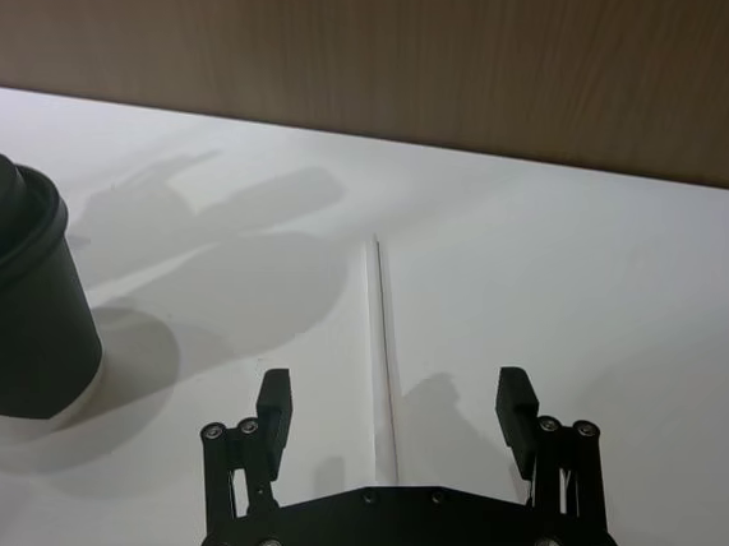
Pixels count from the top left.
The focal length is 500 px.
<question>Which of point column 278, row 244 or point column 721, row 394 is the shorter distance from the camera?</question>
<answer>Point column 721, row 394</answer>
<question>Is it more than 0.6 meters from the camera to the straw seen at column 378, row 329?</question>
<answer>No</answer>
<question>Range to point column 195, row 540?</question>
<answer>0.190 meters</answer>
